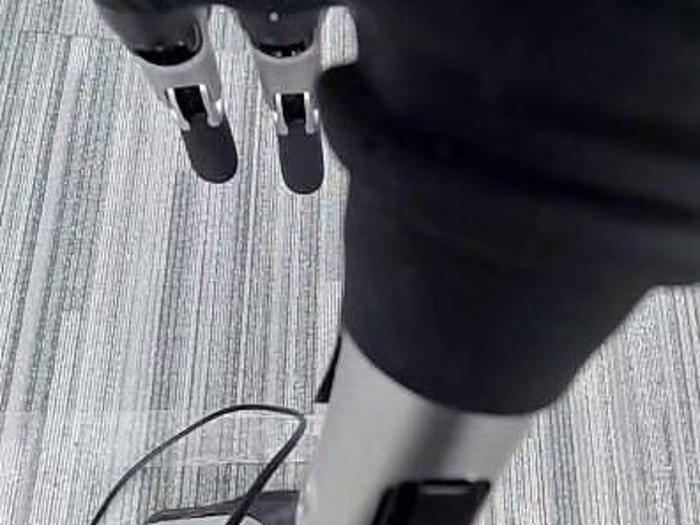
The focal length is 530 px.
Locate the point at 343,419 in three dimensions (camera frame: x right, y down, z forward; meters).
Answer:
(-0.001, 0.021, 0.071)

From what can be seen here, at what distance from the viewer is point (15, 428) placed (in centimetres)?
56.6

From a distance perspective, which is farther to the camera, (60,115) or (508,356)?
(60,115)

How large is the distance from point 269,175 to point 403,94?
0.656 m

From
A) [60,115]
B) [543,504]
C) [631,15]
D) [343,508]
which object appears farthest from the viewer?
[60,115]

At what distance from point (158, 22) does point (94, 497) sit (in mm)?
590

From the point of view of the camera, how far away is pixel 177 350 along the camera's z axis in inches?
23.91

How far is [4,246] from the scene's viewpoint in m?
0.626

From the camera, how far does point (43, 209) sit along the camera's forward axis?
2.115 feet

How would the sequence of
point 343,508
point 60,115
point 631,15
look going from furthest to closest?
point 60,115, point 343,508, point 631,15

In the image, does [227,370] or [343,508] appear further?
[227,370]

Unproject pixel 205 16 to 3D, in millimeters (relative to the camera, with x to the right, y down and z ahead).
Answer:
(-30, -52, 116)

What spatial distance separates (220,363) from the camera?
60.8 centimetres

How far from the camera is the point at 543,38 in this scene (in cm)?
4.4

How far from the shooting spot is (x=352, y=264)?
6.2 cm

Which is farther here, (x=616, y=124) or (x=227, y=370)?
(x=227, y=370)

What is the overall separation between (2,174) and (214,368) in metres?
0.348

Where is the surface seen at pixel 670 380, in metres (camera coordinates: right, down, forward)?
(0.408, 0.150, 0.666)

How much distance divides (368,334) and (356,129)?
0.94 inches

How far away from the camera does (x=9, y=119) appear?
2.220 ft

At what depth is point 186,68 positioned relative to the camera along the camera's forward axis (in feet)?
0.416

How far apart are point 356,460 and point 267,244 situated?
23.66 inches

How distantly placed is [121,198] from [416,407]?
66.7 cm
